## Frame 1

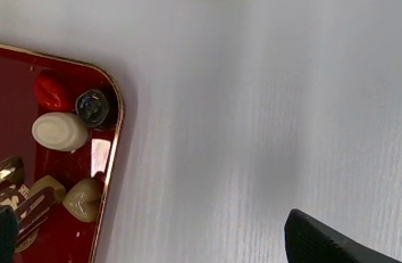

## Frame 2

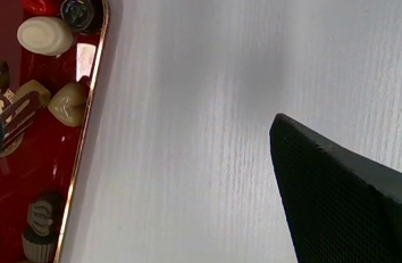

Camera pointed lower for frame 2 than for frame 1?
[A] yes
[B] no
A
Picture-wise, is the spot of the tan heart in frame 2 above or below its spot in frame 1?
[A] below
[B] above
B
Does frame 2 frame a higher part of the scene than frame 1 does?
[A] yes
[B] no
B
